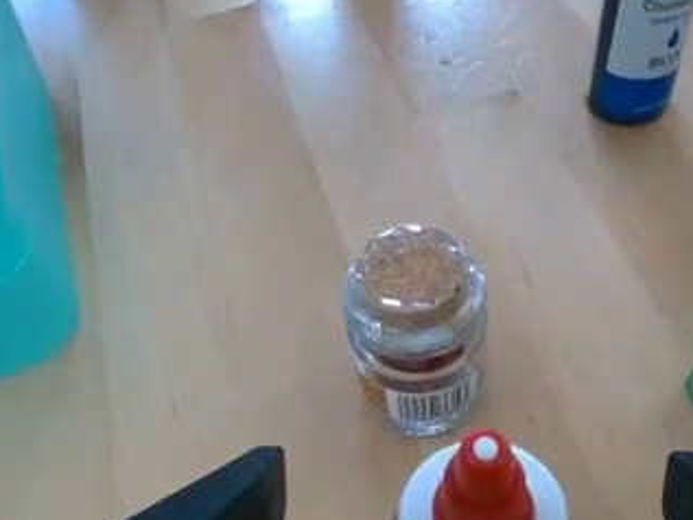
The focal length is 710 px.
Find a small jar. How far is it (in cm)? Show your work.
Location: (416, 282)
Edges: (346, 329), (484, 329)
Size in the image = 484 − 346 = 138 px
True size ≈ 3.7 cm
Distance = focal length × true size / size in the image = 710 × 3.7 / 138 = 19.0 cm
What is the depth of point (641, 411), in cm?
22.2
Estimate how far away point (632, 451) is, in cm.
21.5
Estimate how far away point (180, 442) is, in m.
0.23
